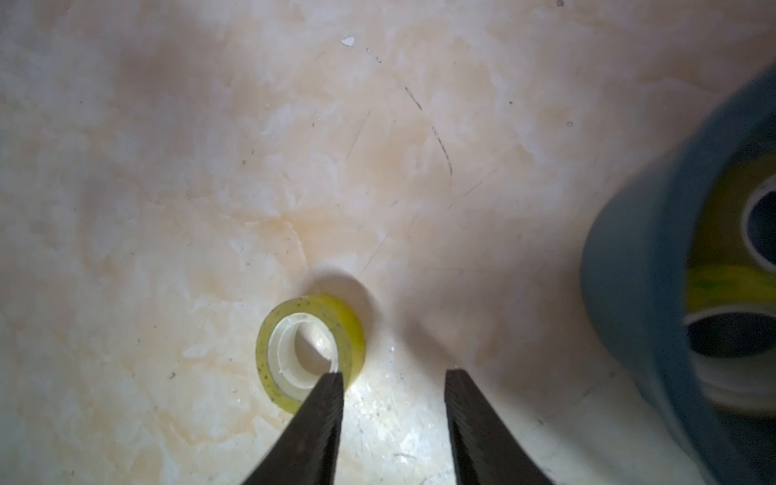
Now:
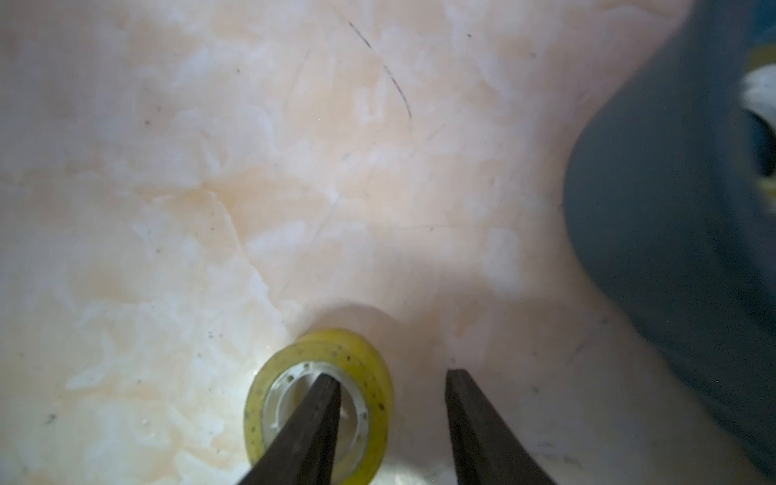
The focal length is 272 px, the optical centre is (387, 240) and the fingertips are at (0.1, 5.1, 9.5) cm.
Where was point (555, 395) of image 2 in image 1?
[559, 429]
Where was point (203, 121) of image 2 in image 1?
[285, 164]
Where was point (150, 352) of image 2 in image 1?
[239, 339]
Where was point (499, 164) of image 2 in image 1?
[527, 222]
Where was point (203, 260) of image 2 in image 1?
[279, 274]
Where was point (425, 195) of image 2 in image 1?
[458, 242]
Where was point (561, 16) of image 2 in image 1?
[602, 87]
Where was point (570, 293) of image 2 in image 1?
[582, 344]
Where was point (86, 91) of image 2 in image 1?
[202, 134]
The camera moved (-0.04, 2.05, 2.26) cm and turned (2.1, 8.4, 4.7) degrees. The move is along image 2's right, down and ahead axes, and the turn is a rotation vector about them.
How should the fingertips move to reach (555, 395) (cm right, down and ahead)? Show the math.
Match in image 1: (559, 429)
Lens distortion: small
Corrected for the turn = (559, 429) rotated by (-2.1, -8.4, -4.7) degrees = (525, 416)
Shift in x = 525 - 555 = -30 px
Pixels from centre = 525 - 387 = 138 px
Depth = (focal length * move right - pixels from centre * move ahead) / shift = (272 * (-0.04) - 138 * 2.26) / (-30) = (-10.88 - 311.88) / (-30) = -322.76 / (-30) = 10.8 cm
Right of the camera ≈ 6.7 cm
Down from the camera ≈ 5.7 cm
Offset = (right, down, depth) - fingertips = (6.7, 5.7, 10.8) - (0.1, 5.1, 9.5) = (6.6, 0.6, 1.3) cm
Between the fingers? no
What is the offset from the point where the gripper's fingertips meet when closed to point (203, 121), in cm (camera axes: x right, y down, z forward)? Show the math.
Match in image 1: (285, 164)
Lens distortion: small
Corrected for the turn = (285, 164) rotated by (-2.1, -8.4, -4.7) degrees = (232, 180)
Shift in y = 180 - 121 = 59 px
Pixels from centre = 180 - 240 = -60 px
Depth = (focal length * move down - pixels from centre * move ahead) / shift = (272 * 2.05 - (-60) * 2.26) / 59 = (557.6 - (-135.6)) / 59 = 693.2 / 59 = 11.7 cm
Right of the camera ≈ -7.9 cm
Down from the camera ≈ -4.8 cm
Offset = (right, down, depth) - fingertips = (-7.9, -4.8, 11.7) - (0.1, 5.1, 9.5) = (-8.0, -9.9, 2.2) cm
Between the fingers? no
